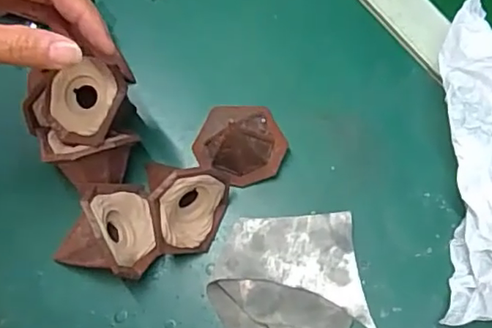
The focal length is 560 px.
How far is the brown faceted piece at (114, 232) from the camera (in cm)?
38.2
